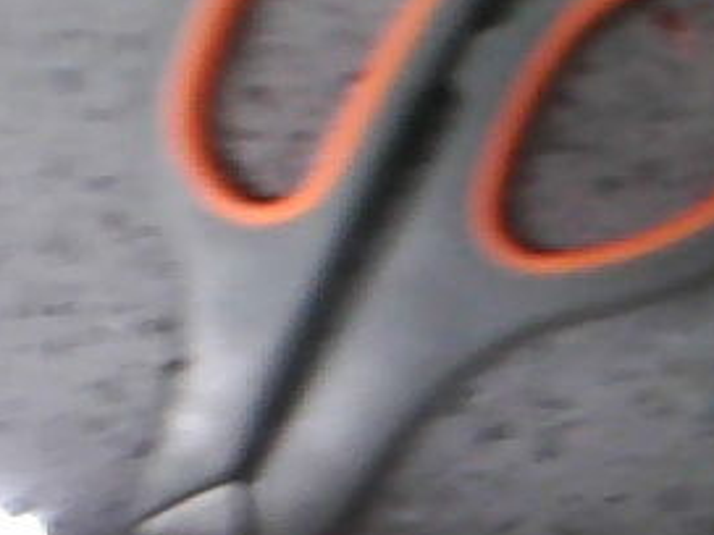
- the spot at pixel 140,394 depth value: 15.9 centimetres
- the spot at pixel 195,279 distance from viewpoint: 15.1 centimetres
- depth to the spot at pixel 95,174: 16.2 centimetres
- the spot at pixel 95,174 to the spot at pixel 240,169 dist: 1.9 centimetres
